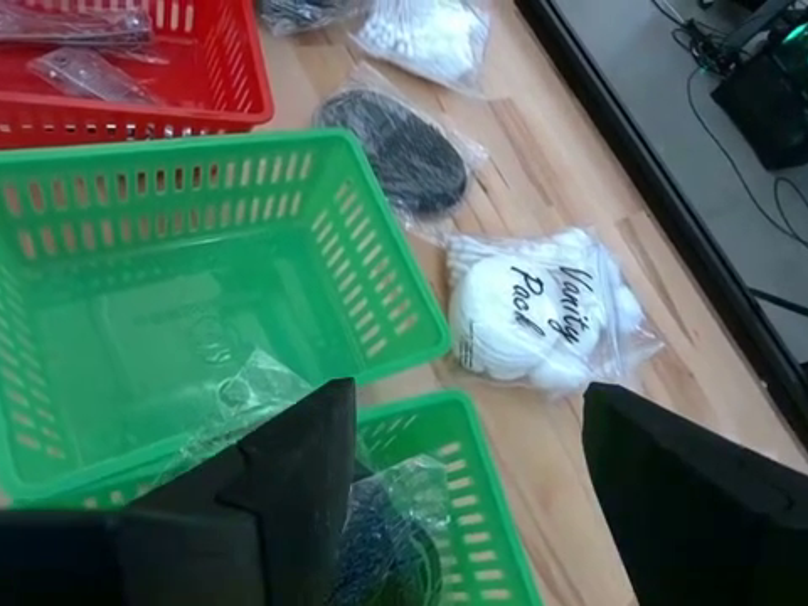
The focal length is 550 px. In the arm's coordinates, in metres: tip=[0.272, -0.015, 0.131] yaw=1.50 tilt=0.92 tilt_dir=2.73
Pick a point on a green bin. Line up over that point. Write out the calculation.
Green bin: at (478, 489)
Going straight down, the gripper lands at: (299, 501)
Offset right in the image ≈ 0.057 m
Offset up in the image ≈ 0.001 m
Image right, in the arm's axes = (cos(yaw), sin(yaw)) = (cos(1.50), sin(1.50)) = (0.071, 0.997)
Image up, in the arm's axes = (-sin(yaw), cos(yaw)) = (-0.997, 0.071)
Move = offset right × image right + offset up × image up = 0.057 × (0.071, 0.997) + 0.001 × (-0.997, 0.071) = (0.003, 0.057) m
Target = tip + move = (0.272, -0.015) + (0.003, 0.057) = (0.275, 0.042) m
Length of the move = √(0.003² + 0.057²) = 0.057 m
Already lined up (within 0.02 m)? 0.057 ≥ 0.02, so no
